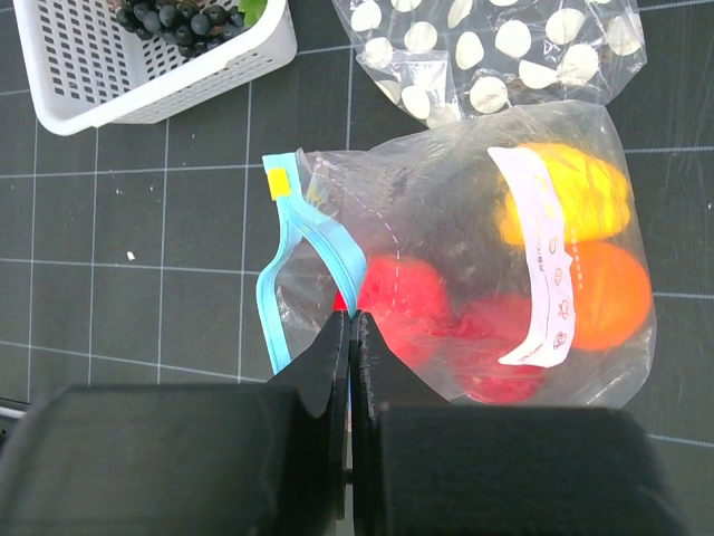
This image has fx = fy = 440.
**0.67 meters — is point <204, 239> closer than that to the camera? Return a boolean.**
True

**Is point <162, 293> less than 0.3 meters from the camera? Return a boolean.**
False

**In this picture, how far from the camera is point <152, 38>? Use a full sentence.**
Point <152, 38> sits 0.476 meters from the camera.

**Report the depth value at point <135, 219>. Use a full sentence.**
Point <135, 219> appears at a camera distance of 0.492 meters.

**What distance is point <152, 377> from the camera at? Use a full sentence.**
The distance from the camera to point <152, 377> is 0.485 meters.

